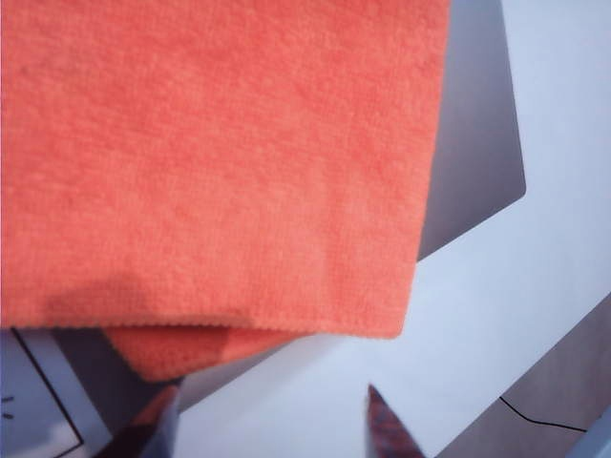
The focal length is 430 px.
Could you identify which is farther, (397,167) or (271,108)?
(397,167)

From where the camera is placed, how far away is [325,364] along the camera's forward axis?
0.21 meters

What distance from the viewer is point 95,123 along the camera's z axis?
112 mm

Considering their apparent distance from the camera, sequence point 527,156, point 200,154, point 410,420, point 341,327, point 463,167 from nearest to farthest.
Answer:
1. point 200,154
2. point 341,327
3. point 463,167
4. point 410,420
5. point 527,156

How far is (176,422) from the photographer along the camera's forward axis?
95 mm

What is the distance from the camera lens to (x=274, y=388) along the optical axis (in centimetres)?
19.6

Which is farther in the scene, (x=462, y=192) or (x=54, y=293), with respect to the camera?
(x=462, y=192)

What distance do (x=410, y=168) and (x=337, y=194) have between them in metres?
0.03

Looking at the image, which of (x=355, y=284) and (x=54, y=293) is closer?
(x=54, y=293)

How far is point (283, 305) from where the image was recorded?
0.14m

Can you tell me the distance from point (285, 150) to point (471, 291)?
16.6cm

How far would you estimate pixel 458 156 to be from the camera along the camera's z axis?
20.9 centimetres

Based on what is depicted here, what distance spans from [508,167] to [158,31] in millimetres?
185

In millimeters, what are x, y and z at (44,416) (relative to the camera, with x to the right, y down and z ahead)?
(-81, 56, 131)

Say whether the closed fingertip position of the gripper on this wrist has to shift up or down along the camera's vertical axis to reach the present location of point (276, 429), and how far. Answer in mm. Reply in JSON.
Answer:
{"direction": "down", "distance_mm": 54}

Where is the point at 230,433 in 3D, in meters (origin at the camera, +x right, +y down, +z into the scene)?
(-0.036, 0.088, 0.188)

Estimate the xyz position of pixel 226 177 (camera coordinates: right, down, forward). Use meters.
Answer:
(-0.027, -0.016, 0.136)

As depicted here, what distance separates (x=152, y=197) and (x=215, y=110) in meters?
0.03

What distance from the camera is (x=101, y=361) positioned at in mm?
138

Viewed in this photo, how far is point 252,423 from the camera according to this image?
19.3 cm

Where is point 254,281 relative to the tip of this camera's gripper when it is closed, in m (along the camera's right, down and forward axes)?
(-0.010, -0.021, 0.045)

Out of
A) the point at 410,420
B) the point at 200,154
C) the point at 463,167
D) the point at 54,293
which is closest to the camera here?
the point at 54,293

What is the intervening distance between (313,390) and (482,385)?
0.434ft

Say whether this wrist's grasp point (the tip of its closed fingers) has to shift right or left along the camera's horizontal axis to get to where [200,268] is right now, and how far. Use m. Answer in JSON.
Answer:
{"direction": "left", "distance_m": 0.025}

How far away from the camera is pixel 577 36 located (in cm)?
27.7

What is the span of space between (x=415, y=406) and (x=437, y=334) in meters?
0.04

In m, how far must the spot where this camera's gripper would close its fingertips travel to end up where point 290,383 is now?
0.11
